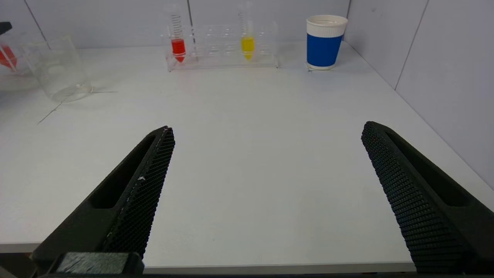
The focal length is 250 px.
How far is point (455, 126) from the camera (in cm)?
31.1
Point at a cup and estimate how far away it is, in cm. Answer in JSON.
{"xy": [326, 26], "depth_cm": 45.4}
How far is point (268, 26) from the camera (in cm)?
63.9
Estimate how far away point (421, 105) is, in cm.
37.4
